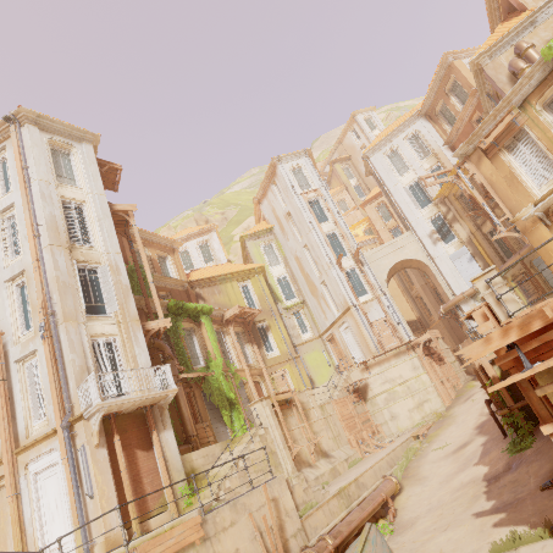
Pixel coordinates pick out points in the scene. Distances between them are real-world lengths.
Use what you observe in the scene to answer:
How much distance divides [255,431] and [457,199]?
77.6 ft

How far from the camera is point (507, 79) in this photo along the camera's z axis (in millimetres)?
18225

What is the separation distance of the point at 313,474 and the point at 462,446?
6.91 meters

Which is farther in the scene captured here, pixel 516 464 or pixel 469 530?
pixel 516 464

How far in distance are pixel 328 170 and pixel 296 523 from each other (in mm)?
62107

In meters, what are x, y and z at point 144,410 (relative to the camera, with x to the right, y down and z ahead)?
(-5.37, 5.56, 17.11)

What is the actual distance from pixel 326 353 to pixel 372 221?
2261cm

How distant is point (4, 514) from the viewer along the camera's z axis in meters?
15.8

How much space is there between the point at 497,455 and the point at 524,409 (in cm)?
196

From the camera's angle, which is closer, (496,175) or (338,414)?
(496,175)

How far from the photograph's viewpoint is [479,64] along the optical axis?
1916 centimetres

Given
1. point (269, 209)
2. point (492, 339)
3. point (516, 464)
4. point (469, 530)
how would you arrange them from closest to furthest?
point (492, 339) < point (469, 530) < point (516, 464) < point (269, 209)

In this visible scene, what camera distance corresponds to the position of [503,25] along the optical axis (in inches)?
770

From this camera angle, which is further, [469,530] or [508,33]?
[508,33]

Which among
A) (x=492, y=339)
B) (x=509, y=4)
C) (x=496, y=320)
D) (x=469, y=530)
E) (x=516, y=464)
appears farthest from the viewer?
(x=509, y=4)

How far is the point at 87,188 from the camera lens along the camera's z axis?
2187 centimetres

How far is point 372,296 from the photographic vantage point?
103 ft

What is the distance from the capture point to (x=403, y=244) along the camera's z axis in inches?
1292

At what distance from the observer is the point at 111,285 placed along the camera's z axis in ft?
63.2

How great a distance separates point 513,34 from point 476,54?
186 cm

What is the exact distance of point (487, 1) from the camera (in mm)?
20834

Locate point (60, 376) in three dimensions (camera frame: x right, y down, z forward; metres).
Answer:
(-7.99, 3.73, 15.76)

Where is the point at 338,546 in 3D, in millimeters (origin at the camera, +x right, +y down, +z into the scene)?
(1908, 7980, 11640)
